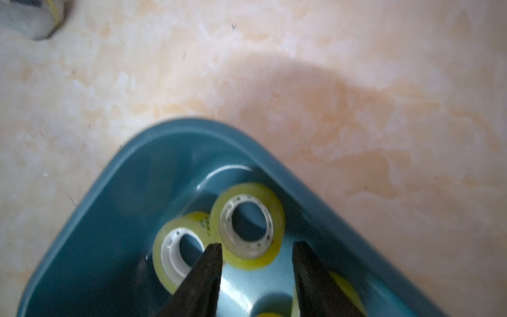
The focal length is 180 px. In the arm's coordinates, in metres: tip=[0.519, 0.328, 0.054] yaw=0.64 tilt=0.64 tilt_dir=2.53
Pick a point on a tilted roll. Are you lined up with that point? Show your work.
Tilted roll: at (248, 222)
Spot straight below the gripper: (259, 248)
Offset right in the picture: about -0.010 m
Offset up in the picture: about 0.012 m
Picture right, in the arm's axes = (cos(yaw), sin(yaw)) = (cos(0.64), sin(0.64)) = (0.802, 0.597)
Picture up, in the arm's axes = (-sin(yaw), cos(yaw)) = (-0.597, 0.802)
Move = offset right * picture right + offset up * picture up = -0.010 * (0.802, 0.597) + 0.012 * (-0.597, 0.802) = (-0.015, 0.004) m
Target = tip + move = (0.519, 0.328) + (-0.015, 0.004) = (0.504, 0.332) m
Distance to move = sqrt((-0.015)^2 + 0.004^2) = 0.016 m
Lined up (within 0.02 m)? 0.016 < 0.02, so yes
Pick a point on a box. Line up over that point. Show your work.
Box: at (109, 180)
Spot straight below the gripper: (259, 248)
Offset right in the picture: about -0.059 m
Offset up in the picture: about 0.038 m
Picture right, in the arm's axes = (cos(yaw), sin(yaw)) = (cos(0.64), sin(0.64)) = (0.802, 0.597)
Picture up, in the arm's axes = (-sin(yaw), cos(yaw)) = (-0.597, 0.802)
Move = offset right * picture right + offset up * picture up = -0.059 * (0.802, 0.597) + 0.038 * (-0.597, 0.802) = (-0.070, -0.005) m
Target = tip + move = (0.519, 0.328) + (-0.070, -0.005) = (0.449, 0.323) m
Distance to move = sqrt((-0.070)^2 + (-0.005)^2) = 0.070 m
Lined up to begin with (within 0.02 m)? 0.070 >= 0.02, so no
